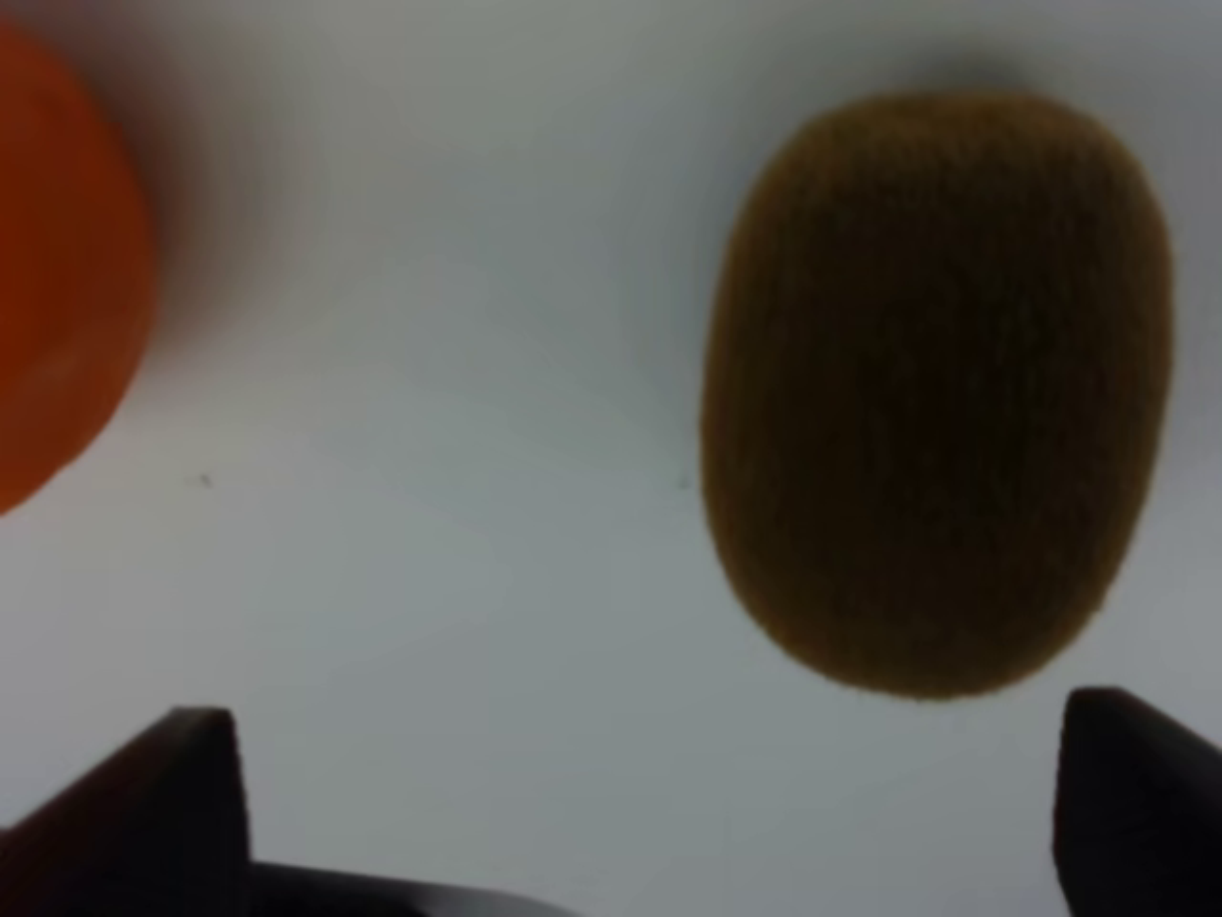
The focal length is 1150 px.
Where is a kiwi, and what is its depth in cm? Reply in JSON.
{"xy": [938, 381], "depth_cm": 13.2}
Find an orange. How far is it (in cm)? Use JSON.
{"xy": [48, 287], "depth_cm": 13.7}
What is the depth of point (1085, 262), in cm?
13.5
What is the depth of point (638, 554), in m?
0.20
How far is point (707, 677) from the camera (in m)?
0.21
